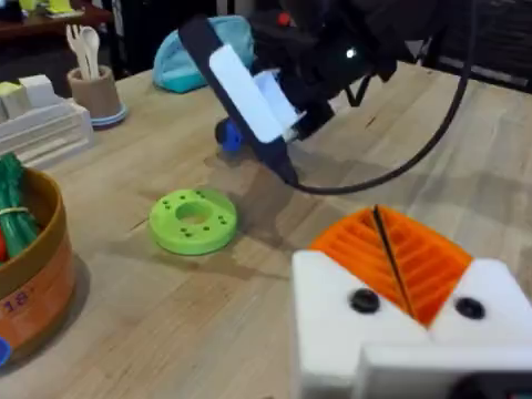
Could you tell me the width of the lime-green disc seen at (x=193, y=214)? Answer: about 9 centimeters
